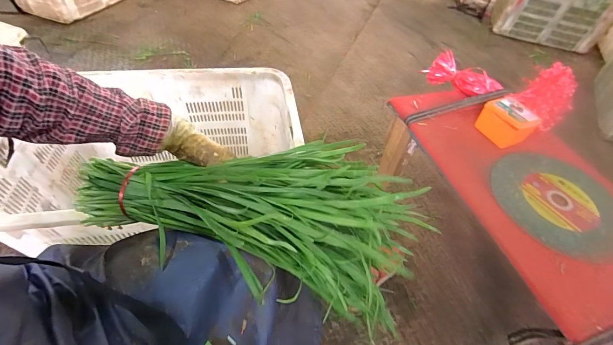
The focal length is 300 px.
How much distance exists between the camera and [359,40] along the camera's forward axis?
1849 mm

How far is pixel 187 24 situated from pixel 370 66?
3.695 feet

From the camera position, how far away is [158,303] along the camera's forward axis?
387 millimetres

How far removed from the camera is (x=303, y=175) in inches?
16.75

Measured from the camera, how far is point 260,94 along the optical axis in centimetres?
92.3

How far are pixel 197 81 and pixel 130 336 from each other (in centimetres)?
69.2

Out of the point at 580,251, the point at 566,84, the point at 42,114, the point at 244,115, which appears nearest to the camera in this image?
the point at 42,114

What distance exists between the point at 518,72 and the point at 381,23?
91.7 cm

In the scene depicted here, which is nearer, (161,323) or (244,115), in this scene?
(161,323)

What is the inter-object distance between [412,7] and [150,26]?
184.7 centimetres

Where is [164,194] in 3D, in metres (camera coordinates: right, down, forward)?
(-0.196, 0.031, 0.408)

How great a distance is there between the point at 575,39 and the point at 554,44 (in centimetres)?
11.0

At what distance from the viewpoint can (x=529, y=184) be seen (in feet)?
2.11

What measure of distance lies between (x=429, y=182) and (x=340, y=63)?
868mm

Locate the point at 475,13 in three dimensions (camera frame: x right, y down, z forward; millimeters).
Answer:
(1301, -1222, 2278)

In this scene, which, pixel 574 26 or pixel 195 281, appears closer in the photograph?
pixel 195 281

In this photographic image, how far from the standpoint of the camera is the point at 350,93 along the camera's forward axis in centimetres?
148.9

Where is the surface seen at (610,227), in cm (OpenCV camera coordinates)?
(61.4, 11.0, 59.7)

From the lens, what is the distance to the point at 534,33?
204.6cm

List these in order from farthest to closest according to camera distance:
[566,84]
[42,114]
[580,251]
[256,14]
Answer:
[256,14], [566,84], [580,251], [42,114]

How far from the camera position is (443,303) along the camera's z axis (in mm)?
858

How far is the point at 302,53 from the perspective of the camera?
1.66m

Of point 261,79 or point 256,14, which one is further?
point 256,14
